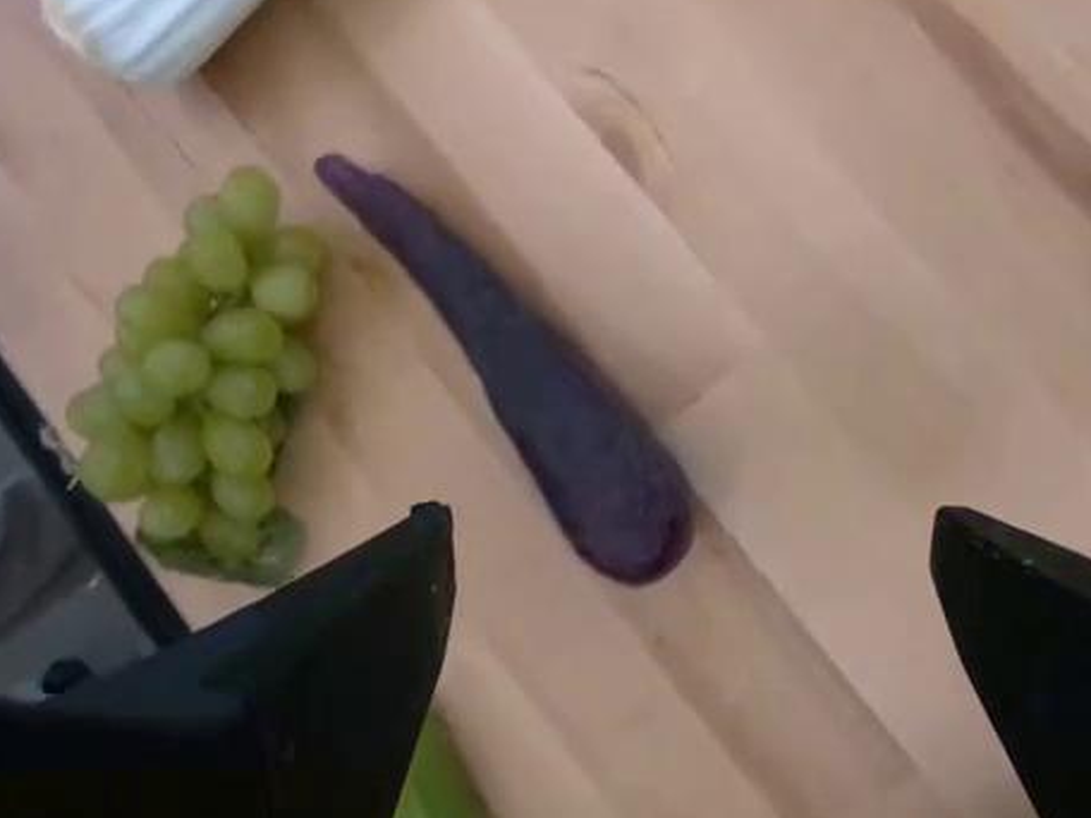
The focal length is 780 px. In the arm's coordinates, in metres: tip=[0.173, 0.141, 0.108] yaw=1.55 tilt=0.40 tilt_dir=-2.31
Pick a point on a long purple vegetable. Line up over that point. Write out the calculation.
Long purple vegetable: pixel (520, 386)
Where the gripper would land: (799, 425)
Offset right in the image ≈ -0.074 m
Offset up in the image ≈ 0.011 m
Image right, in the arm's axes = (cos(yaw), sin(yaw)) = (cos(1.55), sin(1.55)) = (0.021, 1.000)
Image up, in the arm's axes = (-sin(yaw), cos(yaw)) = (-1.000, 0.021)
Move = offset right * image right + offset up * image up = -0.074 * (0.021, 1.000) + 0.011 * (-1.000, 0.021) = (-0.013, -0.074) m
Target = tip + move = (0.173, 0.141) + (-0.013, -0.074) = (0.160, 0.067) m
Distance to move = sqrt((-0.013)^2 + (-0.074)^2) = 0.075 m
Lined up before moving (within 0.02 m)? 0.075 >= 0.02, so no
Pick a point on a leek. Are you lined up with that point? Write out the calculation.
Leek: pixel (147, 10)
Where the gripper would land: (799, 425)
Offset right in the image ≈ -0.194 m
Offset up in the image ≈ 0.124 m
Image right, in the arm's axes = (cos(yaw), sin(yaw)) = (cos(1.55), sin(1.55)) = (0.021, 1.000)
Image up, in the arm's axes = (-sin(yaw), cos(yaw)) = (-1.000, 0.021)
Move = offset right * image right + offset up * image up = -0.194 * (0.021, 1.000) + 0.124 * (-1.000, 0.021) = (-0.128, -0.191) m
Target = tip + move = (0.173, 0.141) + (-0.128, -0.191) = (0.045, -0.050) m
Distance to move = sqrt((-0.128)^2 + (-0.191)^2) = 0.230 m
Lined up (within 0.02 m)? 0.230 >= 0.02, so no
